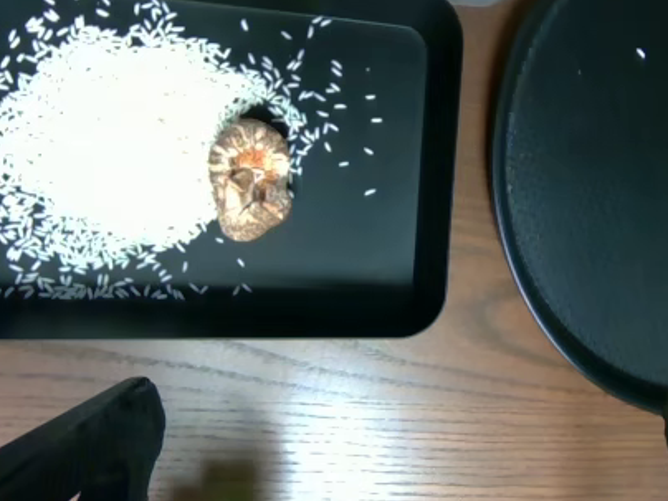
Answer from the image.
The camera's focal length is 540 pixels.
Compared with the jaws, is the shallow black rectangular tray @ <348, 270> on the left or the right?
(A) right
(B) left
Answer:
(B) left
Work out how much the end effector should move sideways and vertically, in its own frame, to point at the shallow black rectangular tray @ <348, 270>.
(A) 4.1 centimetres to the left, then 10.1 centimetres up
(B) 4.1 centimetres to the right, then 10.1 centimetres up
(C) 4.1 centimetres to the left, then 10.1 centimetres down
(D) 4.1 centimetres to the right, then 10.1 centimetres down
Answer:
(C) 4.1 centimetres to the left, then 10.1 centimetres down
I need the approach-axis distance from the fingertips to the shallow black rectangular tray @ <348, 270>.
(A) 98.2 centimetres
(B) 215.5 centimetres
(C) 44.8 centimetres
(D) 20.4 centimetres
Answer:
(D) 20.4 centimetres
